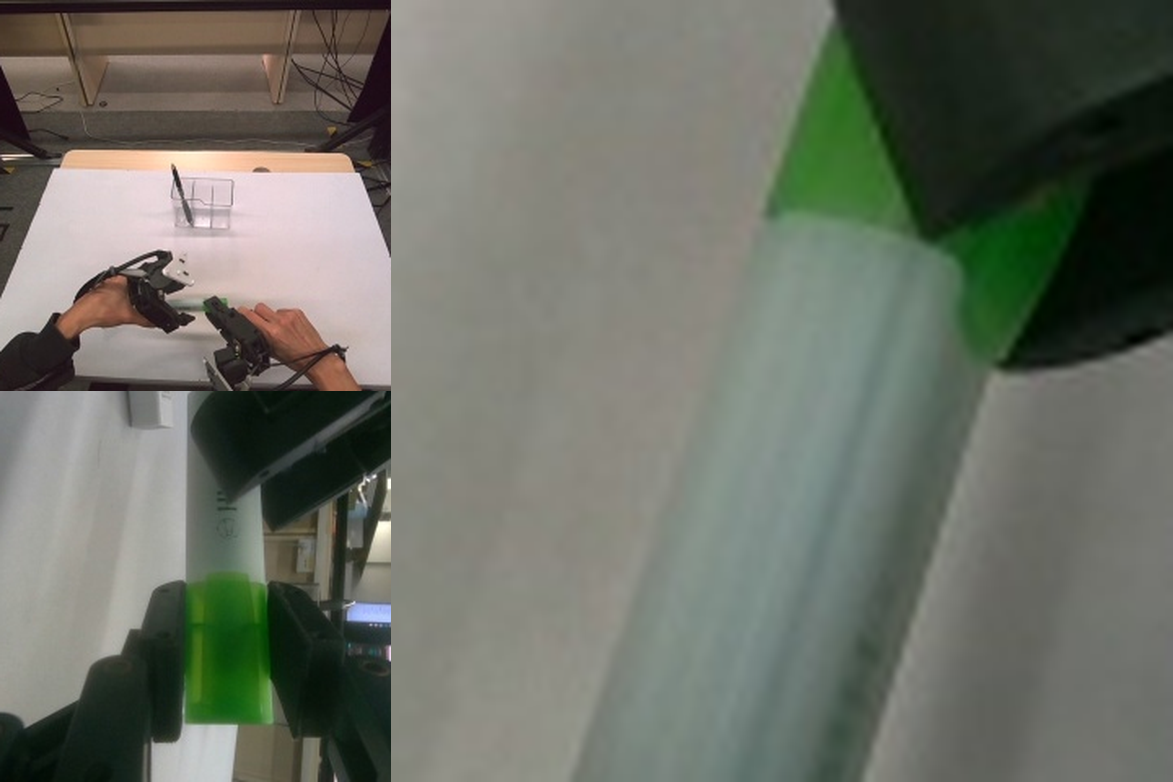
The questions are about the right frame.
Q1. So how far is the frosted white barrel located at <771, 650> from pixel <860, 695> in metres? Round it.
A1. 0.01 m

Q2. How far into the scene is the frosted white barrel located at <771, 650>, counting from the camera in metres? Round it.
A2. 0.10 m

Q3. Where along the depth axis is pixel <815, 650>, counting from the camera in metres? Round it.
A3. 0.10 m

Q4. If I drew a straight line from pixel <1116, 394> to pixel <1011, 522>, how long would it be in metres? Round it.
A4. 0.02 m

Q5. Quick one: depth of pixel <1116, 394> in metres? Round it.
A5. 0.20 m

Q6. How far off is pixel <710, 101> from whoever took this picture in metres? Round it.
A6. 0.21 m

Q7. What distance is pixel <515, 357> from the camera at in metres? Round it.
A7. 0.20 m

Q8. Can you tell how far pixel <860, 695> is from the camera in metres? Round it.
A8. 0.10 m

